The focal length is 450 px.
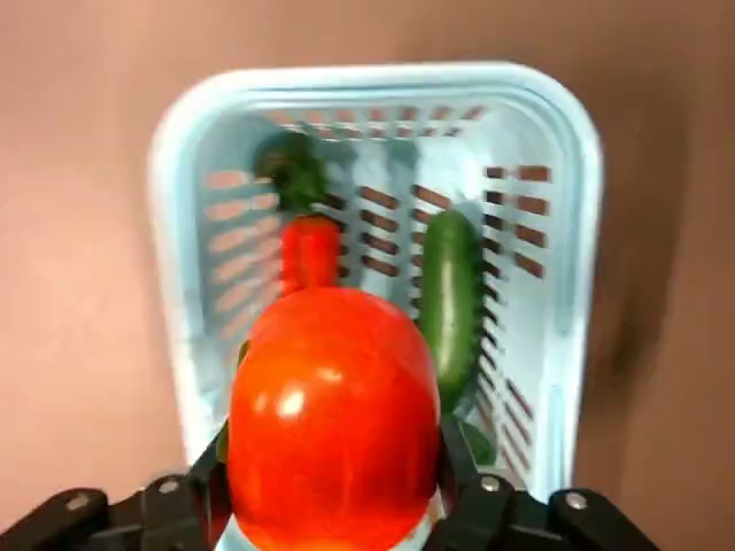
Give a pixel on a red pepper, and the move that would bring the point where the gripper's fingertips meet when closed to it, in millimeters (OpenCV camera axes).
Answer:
(308, 251), offset (-35, -73, 164)

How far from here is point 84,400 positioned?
1.301ft

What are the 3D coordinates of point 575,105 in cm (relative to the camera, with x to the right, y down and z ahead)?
(8.8, -7.4, 18.9)

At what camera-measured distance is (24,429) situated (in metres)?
0.405

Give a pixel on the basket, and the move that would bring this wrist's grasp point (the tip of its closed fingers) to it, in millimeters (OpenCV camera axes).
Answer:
[172,229], offset (-83, -77, 51)

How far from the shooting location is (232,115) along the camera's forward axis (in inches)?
8.03

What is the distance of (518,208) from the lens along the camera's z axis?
0.872 ft

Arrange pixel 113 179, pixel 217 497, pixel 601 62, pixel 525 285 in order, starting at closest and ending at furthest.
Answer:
pixel 217 497 → pixel 525 285 → pixel 601 62 → pixel 113 179

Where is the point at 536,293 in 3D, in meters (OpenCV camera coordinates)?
(0.092, 0.009, 0.244)

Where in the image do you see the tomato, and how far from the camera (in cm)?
[333,419], 11.5 cm

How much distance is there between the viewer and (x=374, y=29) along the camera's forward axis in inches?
12.57

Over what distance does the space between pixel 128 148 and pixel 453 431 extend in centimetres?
33.2

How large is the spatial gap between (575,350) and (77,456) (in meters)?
0.440

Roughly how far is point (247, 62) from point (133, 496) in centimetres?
30.8

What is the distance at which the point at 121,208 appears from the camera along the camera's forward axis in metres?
0.355

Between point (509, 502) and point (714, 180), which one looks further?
point (714, 180)

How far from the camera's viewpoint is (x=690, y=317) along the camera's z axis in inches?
14.37

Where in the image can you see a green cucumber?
(449, 299)

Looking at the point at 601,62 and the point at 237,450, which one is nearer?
the point at 237,450

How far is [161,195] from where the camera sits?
202 mm

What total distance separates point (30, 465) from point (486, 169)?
0.485 metres
